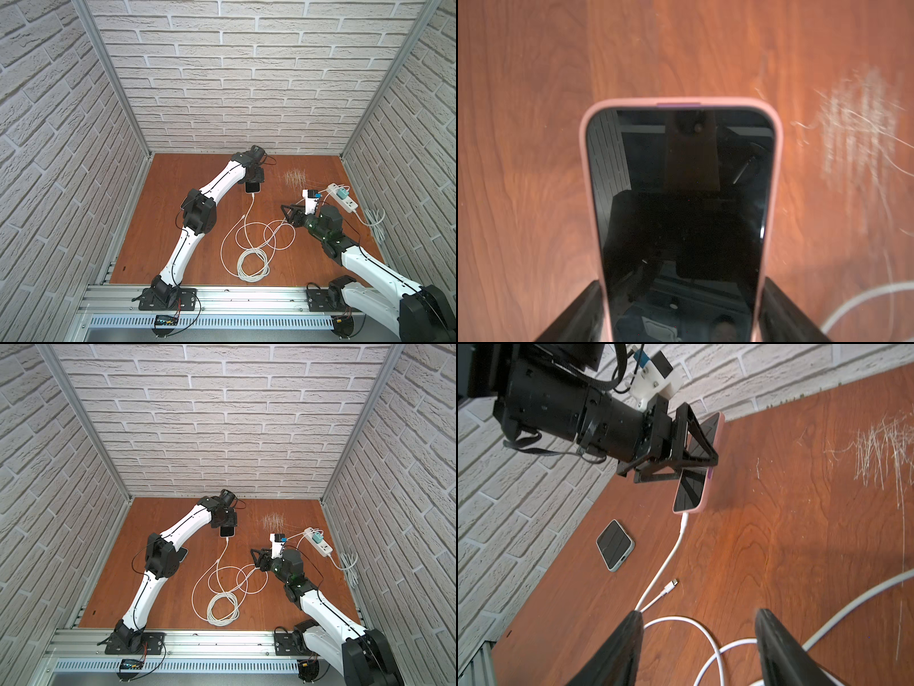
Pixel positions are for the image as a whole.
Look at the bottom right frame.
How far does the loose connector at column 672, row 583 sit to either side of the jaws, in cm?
left 5 cm
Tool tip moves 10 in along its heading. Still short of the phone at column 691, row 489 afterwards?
no
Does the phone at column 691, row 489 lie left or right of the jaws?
left
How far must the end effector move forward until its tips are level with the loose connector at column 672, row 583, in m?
around 0.17 m
